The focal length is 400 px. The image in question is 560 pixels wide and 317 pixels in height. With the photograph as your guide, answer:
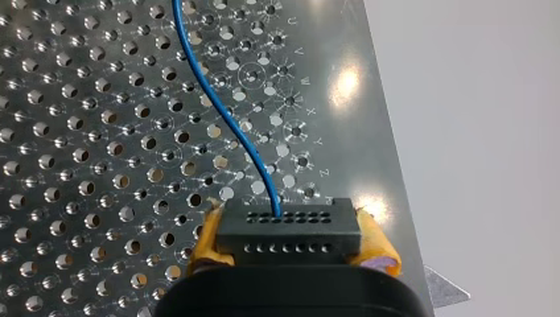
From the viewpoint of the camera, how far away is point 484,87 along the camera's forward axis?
27.4 cm

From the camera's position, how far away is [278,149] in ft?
0.822

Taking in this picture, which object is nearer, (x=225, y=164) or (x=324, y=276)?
(x=324, y=276)

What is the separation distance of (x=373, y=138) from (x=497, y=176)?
0.307ft

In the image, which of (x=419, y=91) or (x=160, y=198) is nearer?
(x=160, y=198)

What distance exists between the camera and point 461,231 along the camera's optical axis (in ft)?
0.887

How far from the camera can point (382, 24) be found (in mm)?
268

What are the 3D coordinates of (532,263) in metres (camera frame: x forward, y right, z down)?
(0.273, 0.172, 0.064)

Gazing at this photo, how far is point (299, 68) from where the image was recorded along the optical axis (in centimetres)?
25.5

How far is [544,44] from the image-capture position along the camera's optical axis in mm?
280

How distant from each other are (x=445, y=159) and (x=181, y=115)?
0.579ft

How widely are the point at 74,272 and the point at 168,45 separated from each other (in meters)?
0.149

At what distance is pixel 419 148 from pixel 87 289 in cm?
22.5

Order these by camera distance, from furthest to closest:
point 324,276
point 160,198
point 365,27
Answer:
1. point 365,27
2. point 160,198
3. point 324,276

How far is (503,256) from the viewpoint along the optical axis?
0.892 ft

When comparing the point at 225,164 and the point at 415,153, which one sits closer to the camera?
the point at 225,164

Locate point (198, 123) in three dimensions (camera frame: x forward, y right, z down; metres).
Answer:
(0.247, -0.052, -0.029)

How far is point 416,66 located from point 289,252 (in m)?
0.206

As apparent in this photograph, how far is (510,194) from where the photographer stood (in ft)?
0.897

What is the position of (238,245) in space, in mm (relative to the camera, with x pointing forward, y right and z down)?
(108, -12, 21)

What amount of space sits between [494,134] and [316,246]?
218 mm

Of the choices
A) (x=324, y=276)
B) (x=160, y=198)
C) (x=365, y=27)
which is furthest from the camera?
(x=365, y=27)

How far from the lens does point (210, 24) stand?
25.3 centimetres
